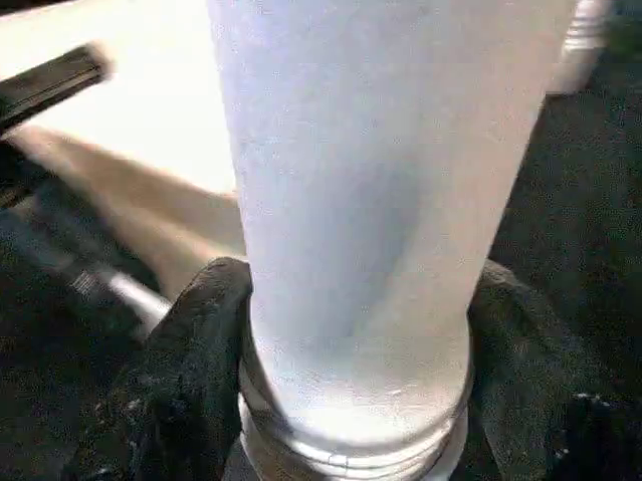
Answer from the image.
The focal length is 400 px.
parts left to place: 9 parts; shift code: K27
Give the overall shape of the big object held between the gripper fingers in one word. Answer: Cylindrical
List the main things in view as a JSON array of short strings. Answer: ["large pale object held in the middle", "two gripper fingers", "pale surface at upper left", "dark bar at the left edge", "partly visible white object at upper right"]
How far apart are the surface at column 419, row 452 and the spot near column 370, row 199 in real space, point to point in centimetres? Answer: 5.7
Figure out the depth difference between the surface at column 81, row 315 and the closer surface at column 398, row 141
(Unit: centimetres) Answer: 12.8
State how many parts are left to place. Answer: There are 9 parts left to place.
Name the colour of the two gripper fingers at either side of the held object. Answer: Black or dark grey
